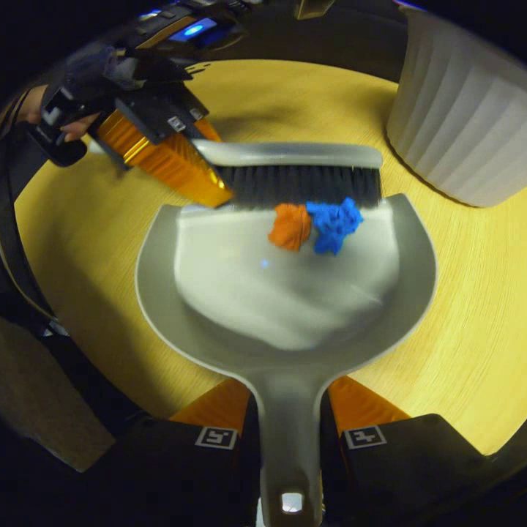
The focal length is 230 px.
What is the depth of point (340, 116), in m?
0.248
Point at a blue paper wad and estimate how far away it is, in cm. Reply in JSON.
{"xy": [334, 223], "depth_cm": 18.0}
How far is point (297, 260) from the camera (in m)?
0.184
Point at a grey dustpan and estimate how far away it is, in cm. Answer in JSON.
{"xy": [287, 293], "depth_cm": 17.6}
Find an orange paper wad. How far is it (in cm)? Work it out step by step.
Location: (290, 227)
Edges: (273, 222), (310, 231)
Size in the image = sqrt((310 - 273)^2 + (231 - 222)^2) = 38 px
Real size ≈ 3.0 cm
Distance = focal length * real size / size in the image = 230 * 3.0 / 38 = 18.2 cm
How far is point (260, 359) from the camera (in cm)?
14.4
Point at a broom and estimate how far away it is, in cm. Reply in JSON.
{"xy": [294, 165], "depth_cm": 16.7}
